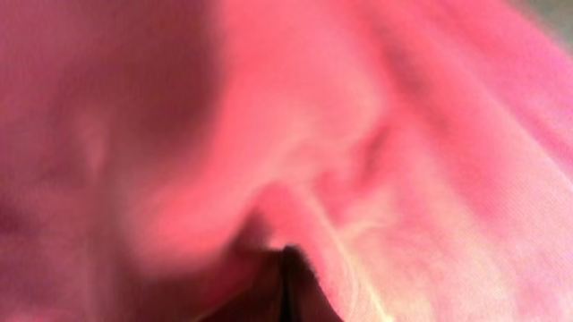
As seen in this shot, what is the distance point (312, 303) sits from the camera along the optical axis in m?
0.060

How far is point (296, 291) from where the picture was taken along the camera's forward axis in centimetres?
6.6

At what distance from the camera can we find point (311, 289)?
6.6 cm

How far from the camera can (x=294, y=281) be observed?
7.1 centimetres

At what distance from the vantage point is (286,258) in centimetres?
8.7
